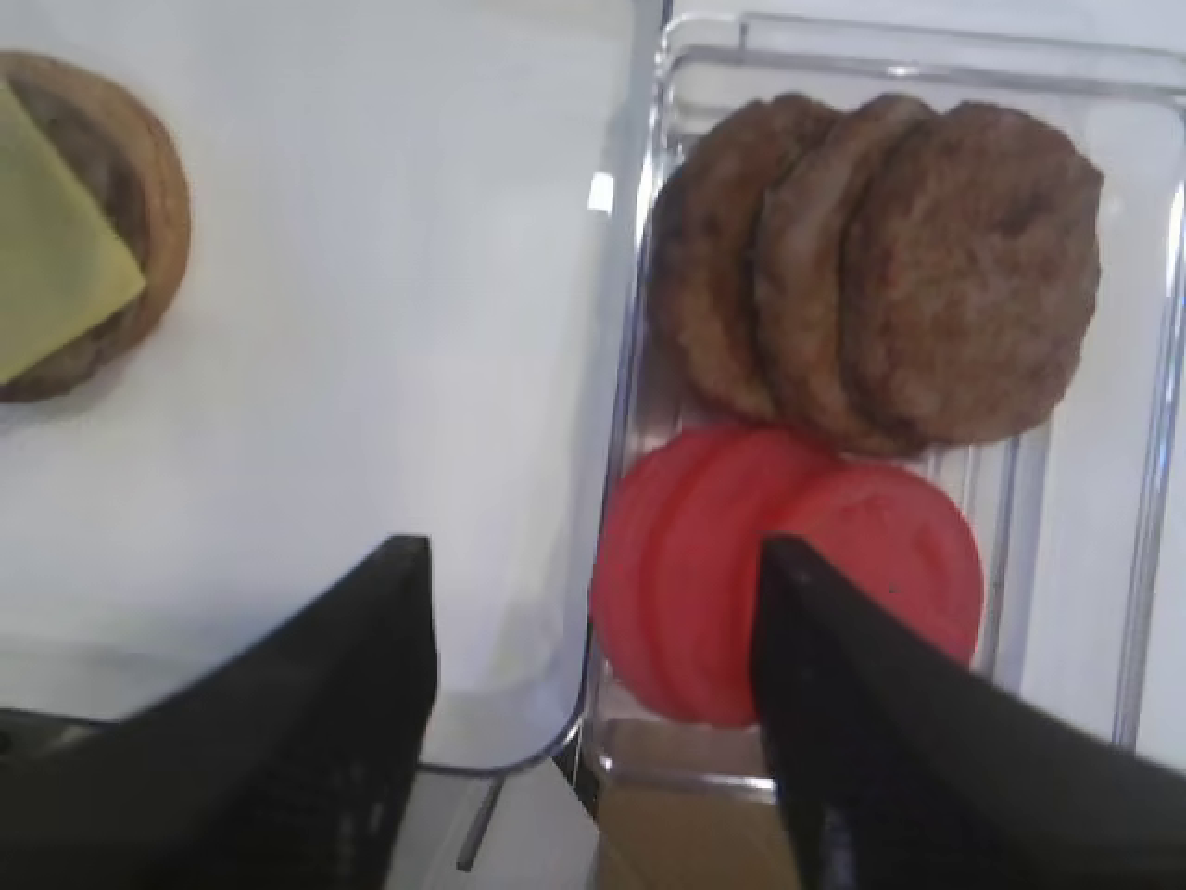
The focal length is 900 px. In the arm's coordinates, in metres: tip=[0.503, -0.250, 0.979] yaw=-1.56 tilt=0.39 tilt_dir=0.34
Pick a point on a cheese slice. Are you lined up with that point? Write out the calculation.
Cheese slice: pixel (67, 269)
Where the gripper would land: (643, 517)
Gap right in the image ≈ -0.151 m
Gap up in the image ≈ 0.061 m
Image right, in the arm's axes = (cos(yaw), sin(yaw)) = (cos(-1.56), sin(-1.56)) = (0.011, -1.000)
Image up, in the arm's axes = (-sin(yaw), cos(yaw)) = (1.000, 0.011)
Move = gap right * image right + gap up * image up = -0.151 * (0.011, -1.000) + 0.061 * (1.000, 0.011) = (0.059, 0.152) m
New position = tip + move = (0.503, -0.250) + (0.059, 0.152) = (0.562, -0.098) m
Distance to move = sqrt(0.059^2 + 0.152^2) = 0.163 m
Lined up (within 0.02 m)? 0.163 >= 0.02, so no
